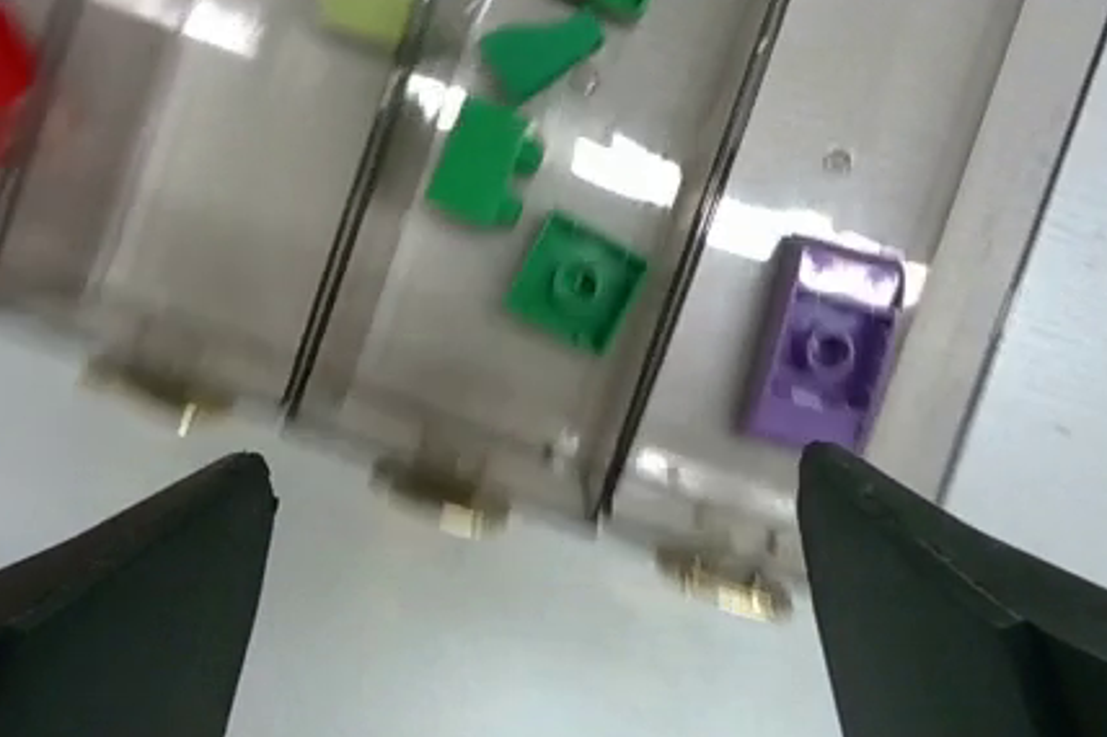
Question: If you covered the half of the photo that does show the purple block at pixel column 836, row 296, which half would stay visible, right or left?
Answer: Left

Question: If I pad the canvas so the purple block at pixel column 836, row 296 ends up centred, which side needs no padding, left or right?
Answer: Left

